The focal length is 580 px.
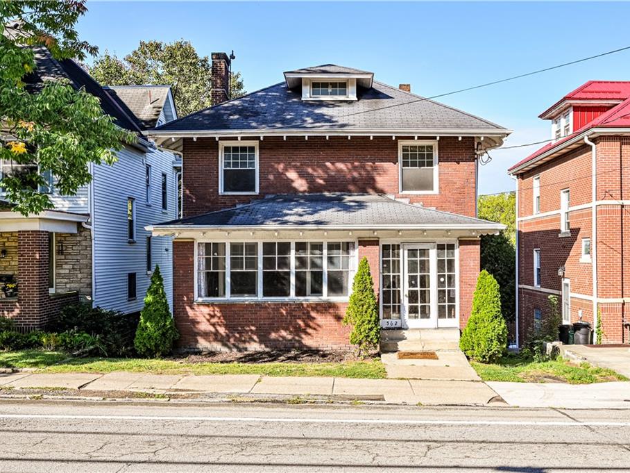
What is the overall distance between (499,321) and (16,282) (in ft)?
47.1

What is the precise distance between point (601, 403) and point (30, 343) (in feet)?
45.4

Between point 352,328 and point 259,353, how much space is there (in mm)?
2564

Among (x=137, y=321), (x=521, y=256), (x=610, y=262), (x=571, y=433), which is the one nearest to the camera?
(x=571, y=433)

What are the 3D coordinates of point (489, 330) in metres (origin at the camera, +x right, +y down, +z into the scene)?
(4.20, 2.27, 13.79)

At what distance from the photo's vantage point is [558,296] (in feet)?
75.2

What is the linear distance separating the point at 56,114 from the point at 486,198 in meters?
43.2

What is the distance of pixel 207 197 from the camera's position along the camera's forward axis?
692 inches

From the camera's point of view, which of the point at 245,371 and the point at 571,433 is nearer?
the point at 571,433

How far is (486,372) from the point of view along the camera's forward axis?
12.4 metres

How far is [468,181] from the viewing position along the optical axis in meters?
17.1

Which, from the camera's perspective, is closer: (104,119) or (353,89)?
(104,119)

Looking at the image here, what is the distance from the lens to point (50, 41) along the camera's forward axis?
13.9 meters

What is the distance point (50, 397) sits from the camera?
10341 millimetres

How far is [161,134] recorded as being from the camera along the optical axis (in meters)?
16.9

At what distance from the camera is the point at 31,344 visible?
15.6 m

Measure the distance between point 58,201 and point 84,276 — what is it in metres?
2.66

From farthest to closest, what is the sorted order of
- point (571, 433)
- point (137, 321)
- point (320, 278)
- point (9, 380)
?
point (137, 321), point (320, 278), point (9, 380), point (571, 433)

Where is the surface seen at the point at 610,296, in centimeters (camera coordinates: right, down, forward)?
(962, 194, 1865)

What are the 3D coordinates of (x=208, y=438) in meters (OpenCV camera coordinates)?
(-1.45, 2.75, 7.86)

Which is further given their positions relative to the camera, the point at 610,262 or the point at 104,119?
the point at 610,262

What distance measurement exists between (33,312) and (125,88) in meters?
15.0

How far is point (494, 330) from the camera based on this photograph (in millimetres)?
13798
